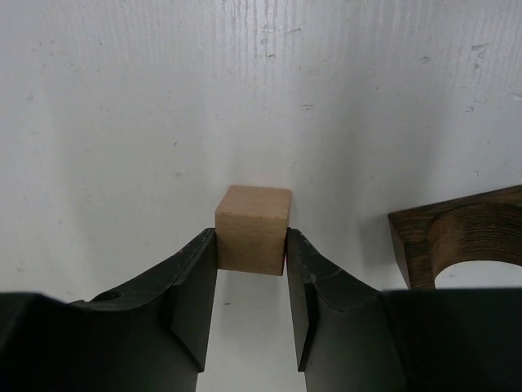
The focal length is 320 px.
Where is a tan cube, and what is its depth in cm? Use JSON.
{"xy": [253, 214], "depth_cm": 13.3}
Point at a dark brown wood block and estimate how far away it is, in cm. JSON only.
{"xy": [443, 234], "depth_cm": 14.0}
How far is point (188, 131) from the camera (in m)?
0.150
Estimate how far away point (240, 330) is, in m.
0.195
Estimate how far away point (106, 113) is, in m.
0.151
